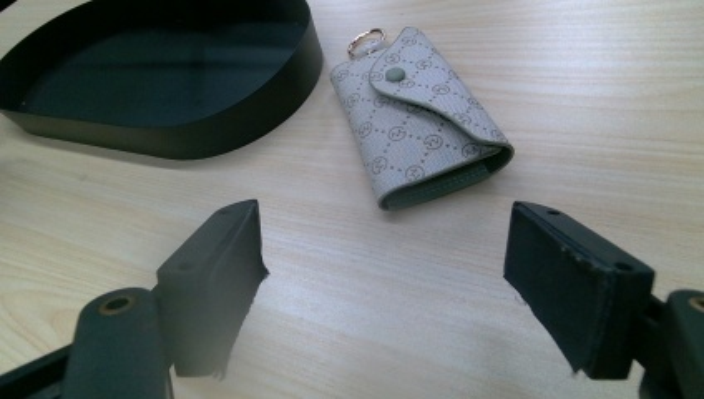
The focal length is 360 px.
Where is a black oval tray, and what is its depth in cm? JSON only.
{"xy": [166, 78], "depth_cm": 28.7}
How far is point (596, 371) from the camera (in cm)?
7.0
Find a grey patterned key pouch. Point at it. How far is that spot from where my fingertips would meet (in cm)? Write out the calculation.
Where the fingertips would meet: at (379, 220), depth ~ 11.2 cm
Grey patterned key pouch: at (435, 147), depth ~ 16.6 cm
Forward = object depth - fingertip depth = 16.6 - 11.2 = 5.4 cm
Right of the fingertips ~ 3.0 cm
Down from the fingertips ~ -3.0 cm
Straight-line distance = sqrt(forward**2 + right**2 + down**2) = sqrt(5.4**2 + 3.0**2 + (-3.0)**2) = 6.9 cm
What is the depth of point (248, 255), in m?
0.091
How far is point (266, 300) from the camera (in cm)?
16.4
